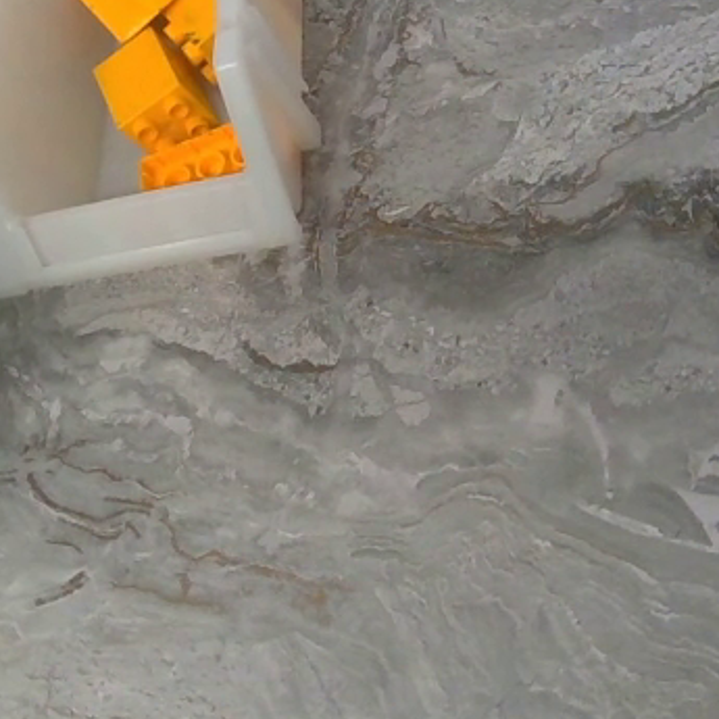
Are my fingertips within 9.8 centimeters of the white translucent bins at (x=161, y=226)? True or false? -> false
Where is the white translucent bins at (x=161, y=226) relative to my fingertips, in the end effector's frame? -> left by 7.3 centimeters, down by 3.1 centimeters, forward by 21.2 centimeters
